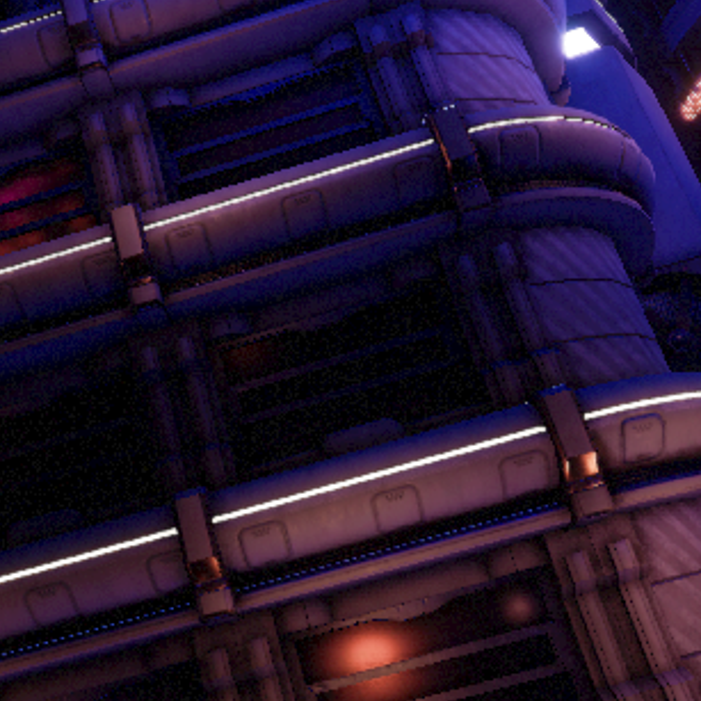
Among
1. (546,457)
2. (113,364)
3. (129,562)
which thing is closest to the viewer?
(129,562)

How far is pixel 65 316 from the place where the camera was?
11222mm

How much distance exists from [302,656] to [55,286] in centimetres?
663

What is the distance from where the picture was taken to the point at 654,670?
9.26 m

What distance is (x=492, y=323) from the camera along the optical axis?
1145 centimetres

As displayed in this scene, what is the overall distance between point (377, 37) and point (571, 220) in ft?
14.7

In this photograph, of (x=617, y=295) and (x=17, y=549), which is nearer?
(x=17, y=549)

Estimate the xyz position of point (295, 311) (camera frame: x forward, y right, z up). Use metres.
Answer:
(11.94, -0.93, 0.53)

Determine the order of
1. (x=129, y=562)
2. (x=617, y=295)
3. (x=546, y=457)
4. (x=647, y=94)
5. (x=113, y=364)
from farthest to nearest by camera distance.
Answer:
(x=647, y=94) → (x=617, y=295) → (x=113, y=364) → (x=546, y=457) → (x=129, y=562)

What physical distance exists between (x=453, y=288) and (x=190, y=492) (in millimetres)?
5065

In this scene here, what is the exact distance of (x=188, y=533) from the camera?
30.0 ft

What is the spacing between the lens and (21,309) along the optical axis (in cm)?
1100

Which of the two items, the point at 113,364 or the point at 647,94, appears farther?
the point at 647,94

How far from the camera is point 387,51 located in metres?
13.6

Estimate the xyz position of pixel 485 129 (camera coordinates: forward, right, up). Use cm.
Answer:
(1191, 189, 311)

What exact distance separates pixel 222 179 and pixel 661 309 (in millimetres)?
12415

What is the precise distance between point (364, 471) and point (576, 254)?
535 cm

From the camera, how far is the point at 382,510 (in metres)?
9.44

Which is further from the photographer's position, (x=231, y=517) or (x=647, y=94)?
(x=647, y=94)

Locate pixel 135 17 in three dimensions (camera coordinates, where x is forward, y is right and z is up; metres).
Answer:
(13.22, -3.70, 5.43)

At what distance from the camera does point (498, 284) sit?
38.7 ft

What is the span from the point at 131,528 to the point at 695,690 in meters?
7.55

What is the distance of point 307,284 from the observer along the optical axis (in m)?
11.8
